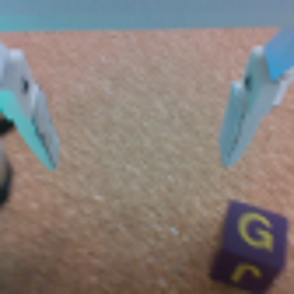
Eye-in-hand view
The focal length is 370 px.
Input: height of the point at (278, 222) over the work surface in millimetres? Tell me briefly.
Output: It's 35 mm up.
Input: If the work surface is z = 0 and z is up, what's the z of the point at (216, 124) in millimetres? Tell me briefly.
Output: It's 0 mm up.
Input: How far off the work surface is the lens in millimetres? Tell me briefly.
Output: It's 213 mm up.
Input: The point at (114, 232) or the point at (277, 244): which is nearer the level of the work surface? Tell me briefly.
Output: It's the point at (114, 232).
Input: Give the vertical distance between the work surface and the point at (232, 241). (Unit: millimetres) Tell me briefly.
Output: Its height is 35 mm.
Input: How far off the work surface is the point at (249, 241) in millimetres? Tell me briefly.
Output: It's 35 mm up.
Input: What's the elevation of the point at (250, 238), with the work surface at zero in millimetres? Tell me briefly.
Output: It's 35 mm up.
